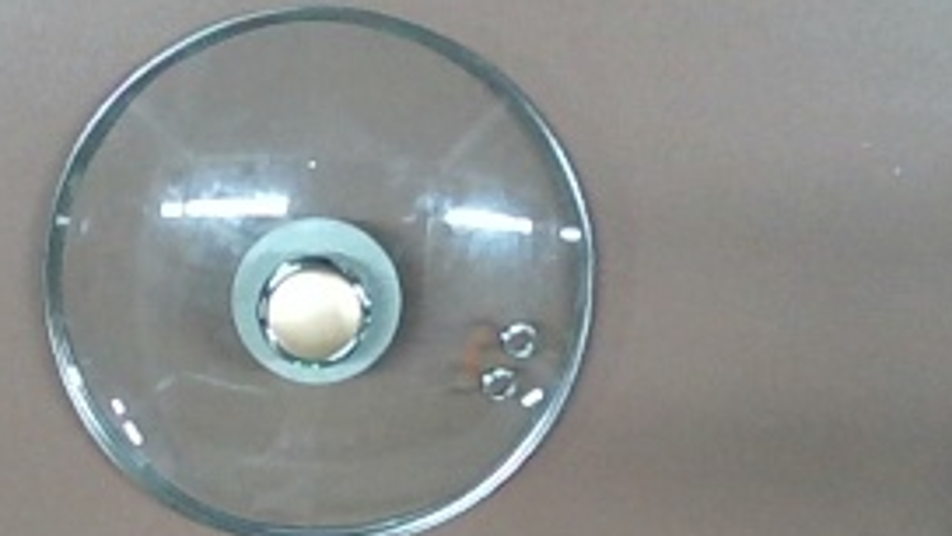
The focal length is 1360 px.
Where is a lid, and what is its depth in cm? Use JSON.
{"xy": [323, 232], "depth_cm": 56.1}
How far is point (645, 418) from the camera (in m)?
0.61
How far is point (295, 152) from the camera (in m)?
0.59
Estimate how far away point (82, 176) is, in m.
0.59
